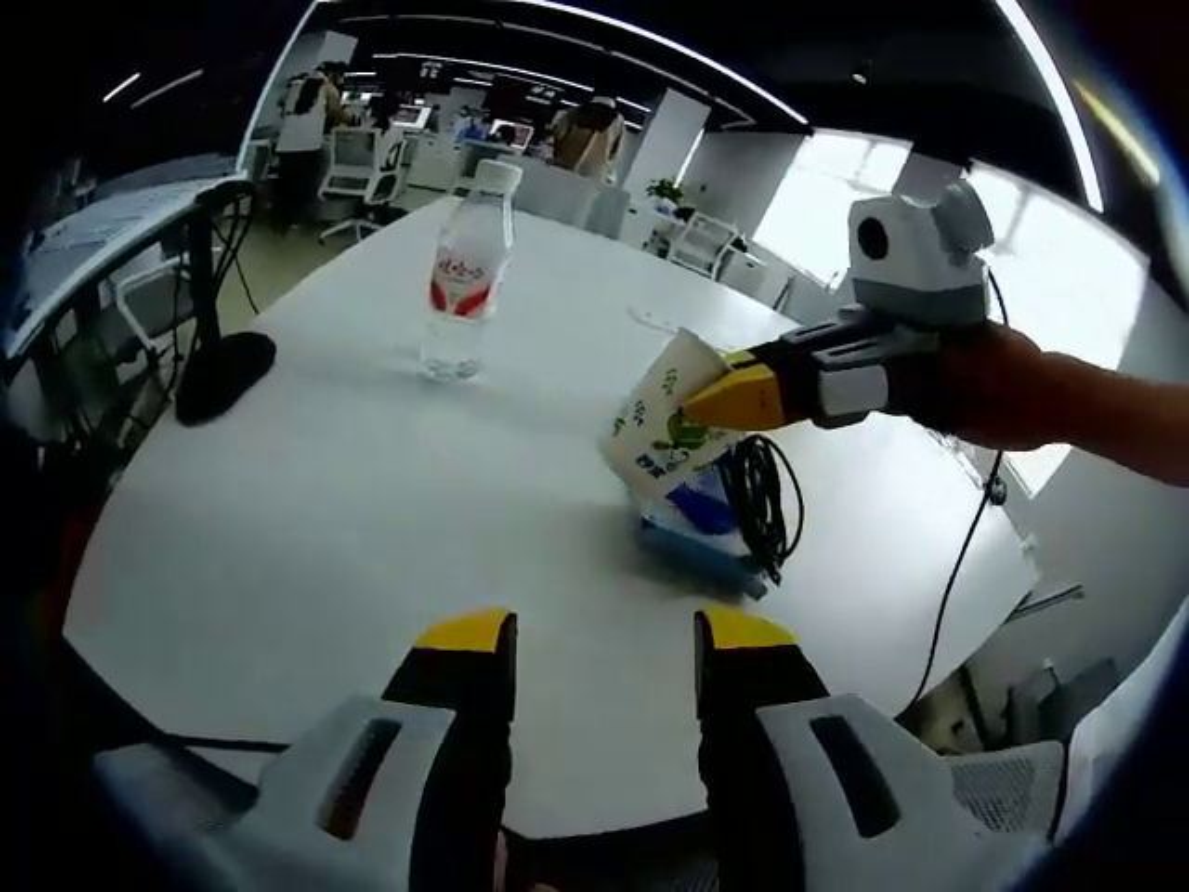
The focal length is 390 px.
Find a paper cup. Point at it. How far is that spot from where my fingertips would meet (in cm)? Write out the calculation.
Where the fingertips would meet: pixel (598, 595), depth: about 12.4 cm
Paper cup: pixel (654, 446), depth: about 19.5 cm
Ahead = object depth - fingertip depth = 19.5 - 12.4 = 7.1 cm
Right of the fingertips: about 2.7 cm
Down from the fingertips: about -4.9 cm
Straight-line distance = sqrt(ahead^2 + right^2 + down^2) = sqrt(7.1^2 + 2.7^2 + (-4.9)^2) = 9.0 cm
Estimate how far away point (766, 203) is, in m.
3.741
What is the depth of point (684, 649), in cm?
20.3
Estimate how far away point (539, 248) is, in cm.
68.3
